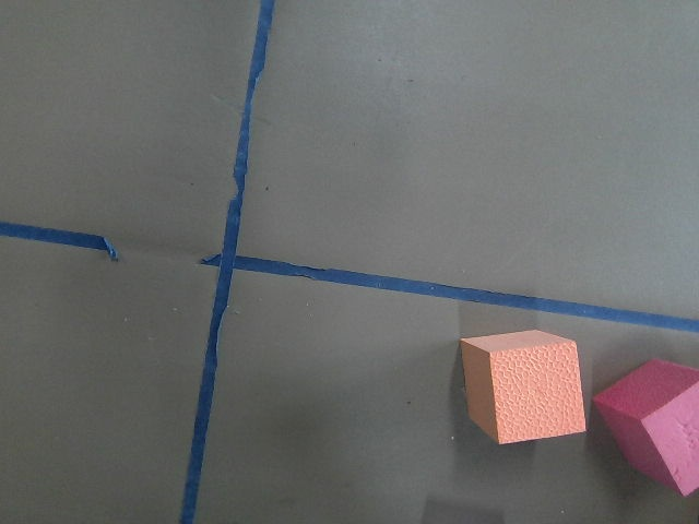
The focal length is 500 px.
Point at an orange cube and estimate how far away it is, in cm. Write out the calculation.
Pixel: (522, 384)
Edges: (465, 393), (580, 380)
Size in the image = √((580 - 465)² + (393 - 380)²) = 116 px
Actual size ≈ 8.1 cm
Distance = focal length × actual size / size in the image = 500 × 8.1 / 116 = 34.9 cm
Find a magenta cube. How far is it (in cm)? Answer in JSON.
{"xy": [655, 420], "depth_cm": 33.6}
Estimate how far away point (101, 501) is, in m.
0.362
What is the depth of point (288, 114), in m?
0.376
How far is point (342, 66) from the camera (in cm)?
37.9
